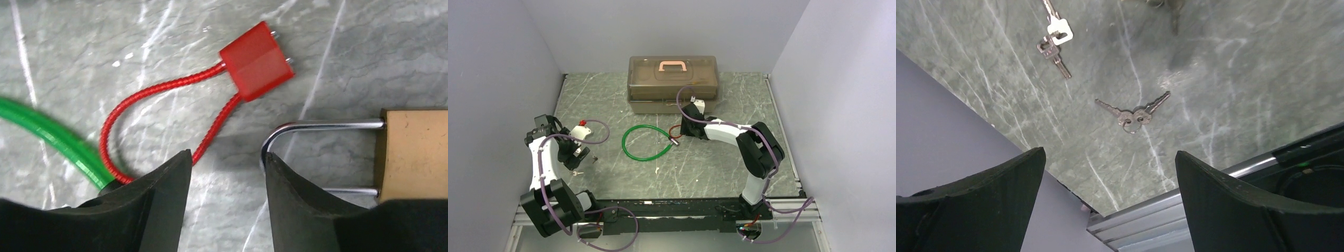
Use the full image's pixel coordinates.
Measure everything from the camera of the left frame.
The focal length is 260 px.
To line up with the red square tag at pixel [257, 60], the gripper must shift right.
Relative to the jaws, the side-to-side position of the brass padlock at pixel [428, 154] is 0.108 m right.
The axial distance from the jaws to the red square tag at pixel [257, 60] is 0.031 m.
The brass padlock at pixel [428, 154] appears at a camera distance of 0.135 m.
